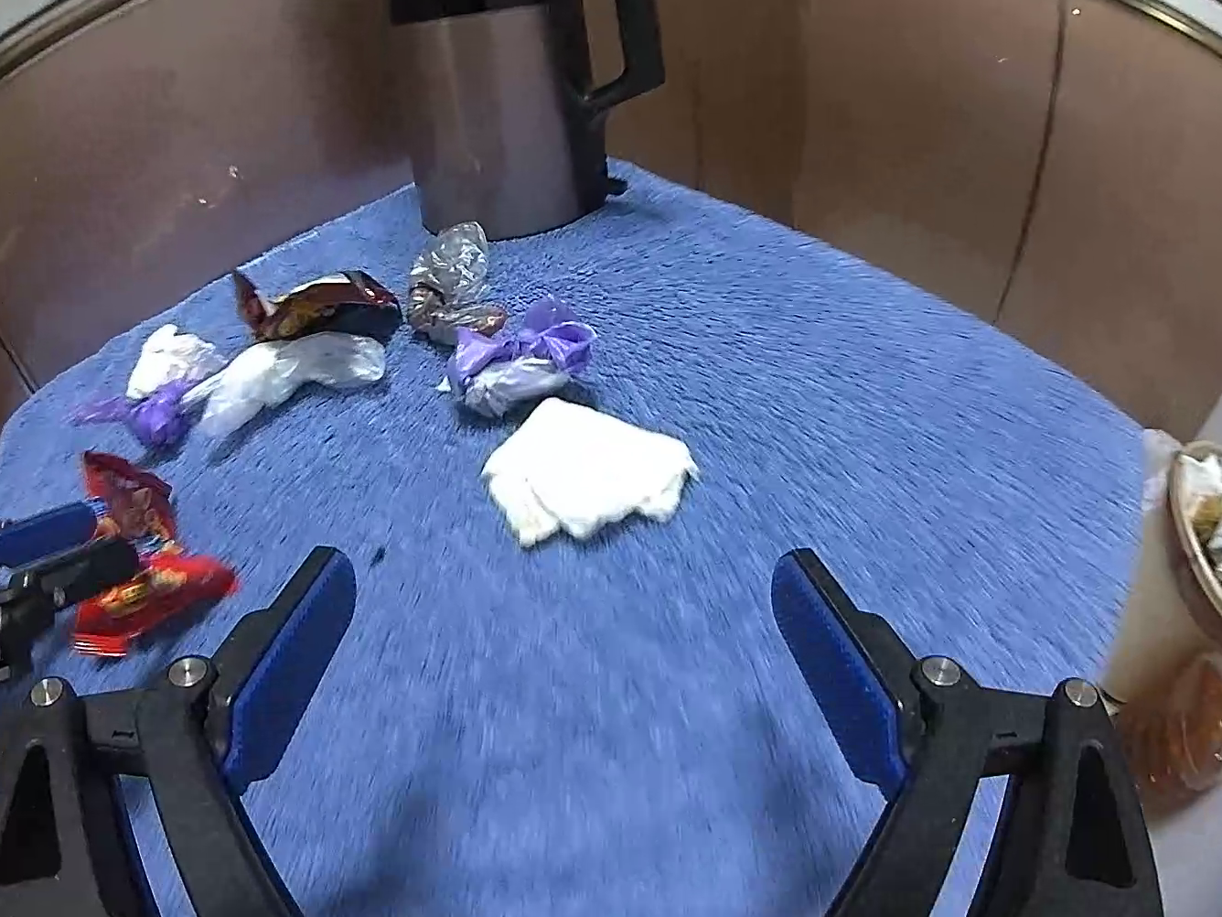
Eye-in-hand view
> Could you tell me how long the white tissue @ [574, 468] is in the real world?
Around 3.1 in.
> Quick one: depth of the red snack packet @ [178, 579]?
Around 7.0 in.
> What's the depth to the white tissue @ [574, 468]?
Around 8.4 in.
